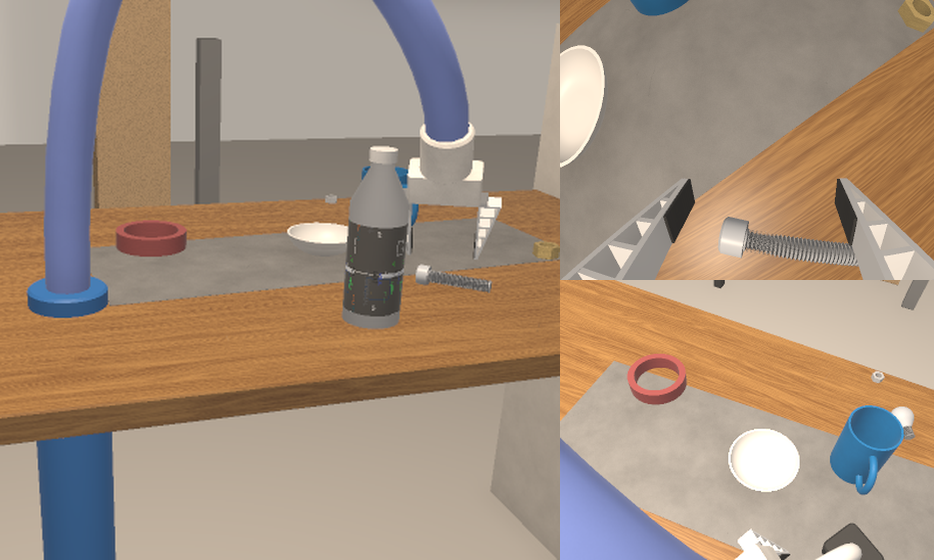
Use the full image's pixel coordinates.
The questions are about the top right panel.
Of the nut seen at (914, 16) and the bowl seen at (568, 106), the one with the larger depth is the bowl.
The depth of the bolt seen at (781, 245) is 13.8 cm.
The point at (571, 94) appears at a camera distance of 18.7 cm.
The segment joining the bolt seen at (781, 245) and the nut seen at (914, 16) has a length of 21.2 cm.
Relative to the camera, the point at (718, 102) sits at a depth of 17.4 cm.
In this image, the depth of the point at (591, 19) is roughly 20.5 cm.
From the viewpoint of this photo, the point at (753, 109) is 17.1 cm away.
